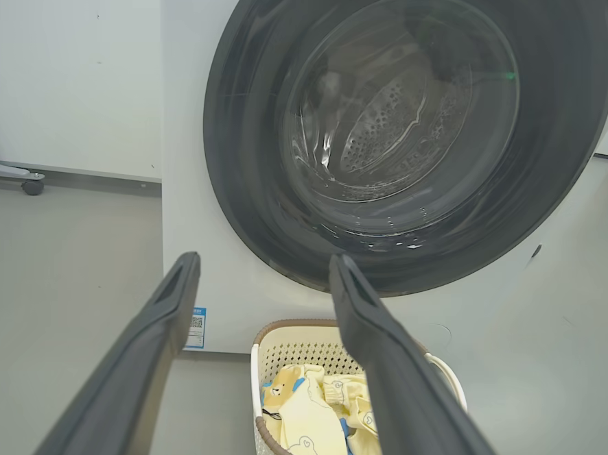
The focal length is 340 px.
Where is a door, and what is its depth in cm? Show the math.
Pixel: (250, 201)
Opposite edges: (204, 136), (599, 136)
Span in the image = 599 − 204 = 395 px
Physical span ≈ 48.9 cm
Distance = focal length × physical span / span in the image = 340 × 48.9 / 395 = 42.1 cm
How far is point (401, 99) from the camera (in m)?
0.45
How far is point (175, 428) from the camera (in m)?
0.53
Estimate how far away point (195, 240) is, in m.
0.50
